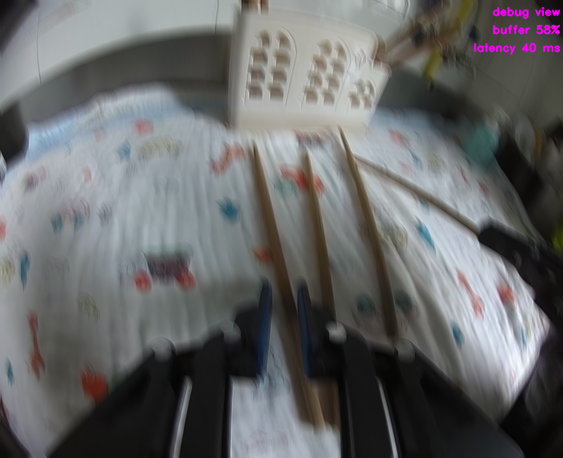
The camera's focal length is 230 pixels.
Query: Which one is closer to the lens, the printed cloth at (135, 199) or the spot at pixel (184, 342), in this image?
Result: the spot at pixel (184, 342)
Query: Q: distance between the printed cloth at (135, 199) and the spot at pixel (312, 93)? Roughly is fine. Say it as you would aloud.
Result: twenty centimetres
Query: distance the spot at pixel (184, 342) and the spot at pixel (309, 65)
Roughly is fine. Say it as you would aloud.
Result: twenty-five centimetres
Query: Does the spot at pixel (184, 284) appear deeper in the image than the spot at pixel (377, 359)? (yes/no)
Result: yes
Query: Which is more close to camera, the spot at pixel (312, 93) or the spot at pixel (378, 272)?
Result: the spot at pixel (378, 272)
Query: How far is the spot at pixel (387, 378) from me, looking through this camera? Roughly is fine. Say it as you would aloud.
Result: six centimetres
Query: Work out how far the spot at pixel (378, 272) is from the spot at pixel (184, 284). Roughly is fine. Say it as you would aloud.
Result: thirteen centimetres
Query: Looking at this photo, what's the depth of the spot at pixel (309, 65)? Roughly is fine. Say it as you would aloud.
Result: eighteen centimetres
